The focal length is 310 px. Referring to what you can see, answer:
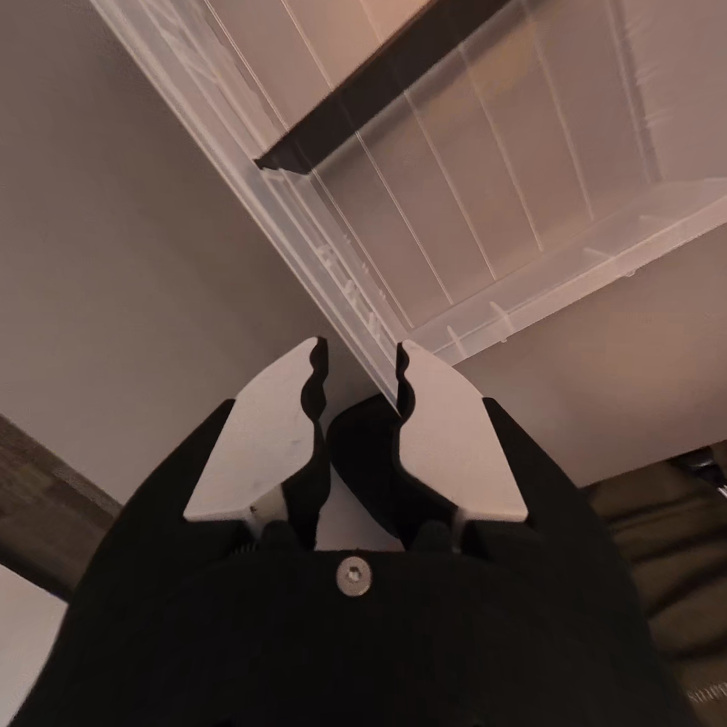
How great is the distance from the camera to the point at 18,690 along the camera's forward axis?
4.932 feet

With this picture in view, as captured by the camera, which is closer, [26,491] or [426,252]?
[426,252]

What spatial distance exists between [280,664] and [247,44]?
26.4 cm

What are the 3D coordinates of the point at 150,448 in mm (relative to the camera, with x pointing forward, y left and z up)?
(314, 220, -88)

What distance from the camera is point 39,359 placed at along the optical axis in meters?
0.273

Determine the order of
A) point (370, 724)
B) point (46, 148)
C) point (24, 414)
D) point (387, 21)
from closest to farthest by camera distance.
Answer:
1. point (370, 724)
2. point (387, 21)
3. point (46, 148)
4. point (24, 414)

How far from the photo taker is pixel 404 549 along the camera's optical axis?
358mm

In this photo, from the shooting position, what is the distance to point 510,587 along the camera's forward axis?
0.049m

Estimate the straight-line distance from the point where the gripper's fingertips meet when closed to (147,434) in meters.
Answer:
0.281

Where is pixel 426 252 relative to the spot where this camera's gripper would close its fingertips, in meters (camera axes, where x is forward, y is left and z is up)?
(0.074, -0.046, 0.072)

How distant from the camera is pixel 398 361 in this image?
4.77 inches

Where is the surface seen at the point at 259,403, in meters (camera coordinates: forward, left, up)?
(0.091, 0.031, -0.012)

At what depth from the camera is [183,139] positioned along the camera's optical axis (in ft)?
0.640

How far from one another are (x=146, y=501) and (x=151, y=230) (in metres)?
0.228

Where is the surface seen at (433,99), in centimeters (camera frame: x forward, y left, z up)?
(18.0, -4.1, 15.6)

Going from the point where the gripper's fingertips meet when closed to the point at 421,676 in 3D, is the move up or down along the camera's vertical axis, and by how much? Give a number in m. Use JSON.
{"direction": "down", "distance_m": 0.049}

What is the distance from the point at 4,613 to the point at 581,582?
8.957 feet

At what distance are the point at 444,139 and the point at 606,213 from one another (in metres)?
0.118

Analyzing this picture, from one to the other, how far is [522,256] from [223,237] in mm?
215

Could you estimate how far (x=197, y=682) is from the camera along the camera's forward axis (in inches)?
1.54

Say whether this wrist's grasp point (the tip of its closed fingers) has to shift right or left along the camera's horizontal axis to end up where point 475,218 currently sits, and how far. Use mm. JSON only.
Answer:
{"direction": "right", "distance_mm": 77}

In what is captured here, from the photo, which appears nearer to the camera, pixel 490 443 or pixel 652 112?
pixel 490 443

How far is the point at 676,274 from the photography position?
216 millimetres

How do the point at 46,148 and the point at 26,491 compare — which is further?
the point at 26,491

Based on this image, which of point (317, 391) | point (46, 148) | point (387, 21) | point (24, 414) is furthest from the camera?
point (24, 414)

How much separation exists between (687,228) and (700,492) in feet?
0.865

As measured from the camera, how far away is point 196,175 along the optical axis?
0.203 metres
